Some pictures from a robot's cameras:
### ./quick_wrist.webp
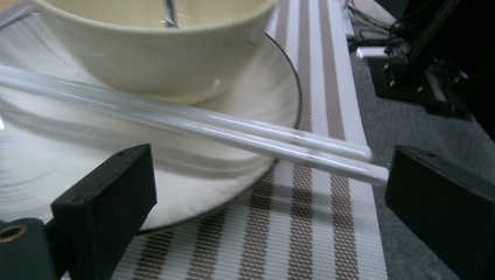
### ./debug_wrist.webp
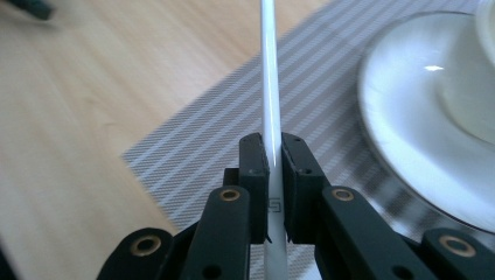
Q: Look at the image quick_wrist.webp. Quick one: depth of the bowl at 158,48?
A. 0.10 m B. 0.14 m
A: A
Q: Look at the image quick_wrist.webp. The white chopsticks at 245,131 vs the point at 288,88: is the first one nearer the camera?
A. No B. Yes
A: B
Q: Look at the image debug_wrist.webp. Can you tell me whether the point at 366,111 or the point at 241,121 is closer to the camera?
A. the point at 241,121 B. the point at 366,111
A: B
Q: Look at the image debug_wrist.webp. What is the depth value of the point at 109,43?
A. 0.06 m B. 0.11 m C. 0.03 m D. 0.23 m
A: D
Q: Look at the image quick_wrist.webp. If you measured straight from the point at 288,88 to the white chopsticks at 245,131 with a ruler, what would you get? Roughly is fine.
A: 0.05 m
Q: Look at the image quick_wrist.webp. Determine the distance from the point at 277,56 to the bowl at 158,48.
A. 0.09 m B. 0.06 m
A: A
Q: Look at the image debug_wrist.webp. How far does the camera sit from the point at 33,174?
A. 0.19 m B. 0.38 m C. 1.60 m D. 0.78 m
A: A
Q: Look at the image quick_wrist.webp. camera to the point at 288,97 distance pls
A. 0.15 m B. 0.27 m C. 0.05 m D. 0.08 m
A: A
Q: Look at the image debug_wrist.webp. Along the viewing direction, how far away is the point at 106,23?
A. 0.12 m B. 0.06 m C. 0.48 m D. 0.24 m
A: D
